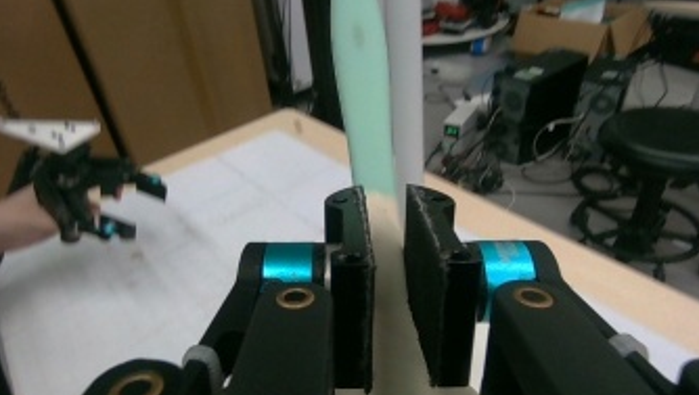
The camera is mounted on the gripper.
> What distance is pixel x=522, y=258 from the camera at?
7.6 cm.
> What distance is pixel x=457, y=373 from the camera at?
7.8 cm.
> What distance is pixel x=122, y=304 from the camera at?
53.7 cm.
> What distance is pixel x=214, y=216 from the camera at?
67.2 cm.
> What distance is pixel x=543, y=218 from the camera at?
162.4 cm.
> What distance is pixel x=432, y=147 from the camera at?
205.2 cm.
